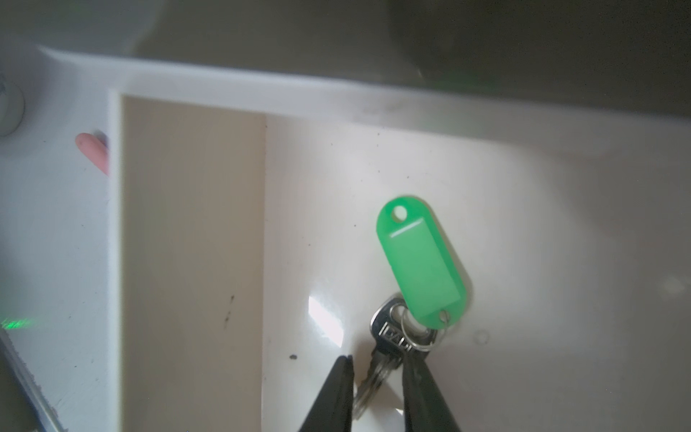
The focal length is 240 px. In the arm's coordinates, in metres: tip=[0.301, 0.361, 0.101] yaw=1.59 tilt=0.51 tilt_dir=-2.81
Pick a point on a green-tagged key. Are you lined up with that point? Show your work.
Green-tagged key: at (411, 240)
Going straight down, the gripper lands at: (367, 347)
Offset right in the image ≈ 0.018 m
Offset up in the image ≈ 0.045 m
Image right, in the arm's axes = (cos(yaw), sin(yaw)) = (cos(1.59), sin(1.59)) = (-0.019, 1.000)
Image up, in the arm's axes = (-sin(yaw), cos(yaw)) = (-1.000, -0.019)
Move = offset right · image right + offset up · image up = 0.018 · (-0.019, 1.000) + 0.045 · (-1.000, -0.019) = (-0.045, 0.017) m
Goal = tip + move = (0.301, 0.361) + (-0.045, 0.017) = (0.256, 0.378) m
Length of the move = √((-0.045)² + 0.017²) = 0.048 m
Lined up (within 0.02 m)? 0.048 ≥ 0.02, so no
